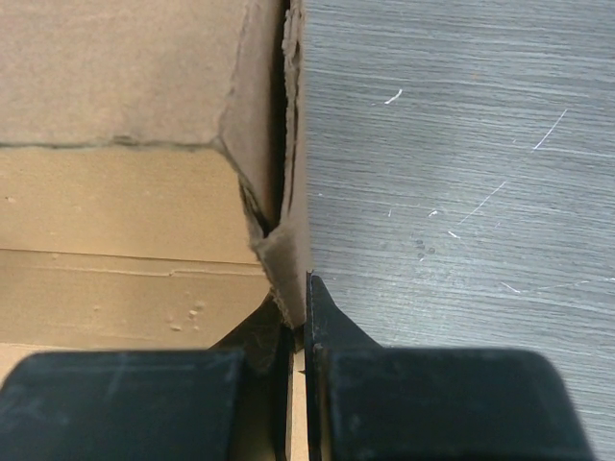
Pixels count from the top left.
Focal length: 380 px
the depth at the spot at (x=446, y=119)? Answer in a sentence. It's roughly 22.1 centimeters from the lens.
What's the spatial distance between the spot at (x=152, y=293) and the spot at (x=250, y=279)? Tell me briefly. Close to 6.1 centimeters.
Give me the range from the camera to the spot at (x=448, y=102). Tell me briefly. Depth: 21.9 centimeters.
What's the z-distance of the spot at (x=97, y=254) from the camera? Tell me briefly. 23.8 centimeters, roughly.
I need the actual distance from the spot at (x=584, y=321) to the spot at (x=446, y=119), not the on-screen one. Answer in a sentence. They're about 14.8 centimeters apart.
does the spot at (x=472, y=296) sit further than 14 centimeters away from the lens
True or false? True
Please determine how far apart the spot at (x=97, y=254) and the spot at (x=448, y=102) are. Tell me briefly. Somewhere around 23.4 centimeters.
How far back from the lens is the spot at (x=250, y=279)? Answer in a sentence. It's about 22.8 centimeters away.
